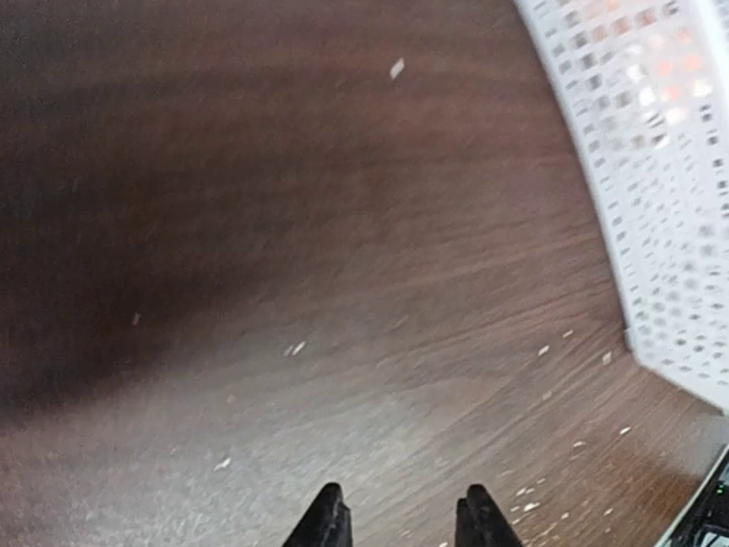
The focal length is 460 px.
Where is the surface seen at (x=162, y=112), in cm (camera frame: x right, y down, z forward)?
(-6.4, -5.0, 12.8)

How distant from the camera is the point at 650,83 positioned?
0.535 ft

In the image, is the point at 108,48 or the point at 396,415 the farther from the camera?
the point at 396,415

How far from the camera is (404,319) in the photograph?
0.17 meters

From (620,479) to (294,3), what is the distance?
351 mm

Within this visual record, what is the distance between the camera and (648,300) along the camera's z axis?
0.754 ft

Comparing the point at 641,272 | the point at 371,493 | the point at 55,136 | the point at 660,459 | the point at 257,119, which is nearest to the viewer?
the point at 55,136

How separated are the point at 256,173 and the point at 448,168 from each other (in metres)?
0.08

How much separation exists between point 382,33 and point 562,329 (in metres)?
0.17

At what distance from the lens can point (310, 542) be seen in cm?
7.0

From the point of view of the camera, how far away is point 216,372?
0.14m

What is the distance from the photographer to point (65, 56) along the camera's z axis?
0.364 ft

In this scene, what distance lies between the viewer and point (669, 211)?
189 millimetres

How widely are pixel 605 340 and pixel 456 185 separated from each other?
147 mm

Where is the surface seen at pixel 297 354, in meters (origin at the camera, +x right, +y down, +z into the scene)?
(-0.023, 0.028, 0.154)

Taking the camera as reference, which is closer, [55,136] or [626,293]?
[55,136]

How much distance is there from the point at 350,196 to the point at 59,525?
0.504ft

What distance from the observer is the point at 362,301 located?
16.5 cm

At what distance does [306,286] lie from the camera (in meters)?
0.15

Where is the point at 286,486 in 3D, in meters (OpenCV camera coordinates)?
(-0.029, 0.077, 0.152)

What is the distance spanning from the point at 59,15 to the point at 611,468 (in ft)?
1.24

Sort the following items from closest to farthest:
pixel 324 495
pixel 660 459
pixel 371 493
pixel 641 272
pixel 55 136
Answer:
pixel 324 495, pixel 55 136, pixel 371 493, pixel 641 272, pixel 660 459

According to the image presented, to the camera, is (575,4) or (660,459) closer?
(575,4)
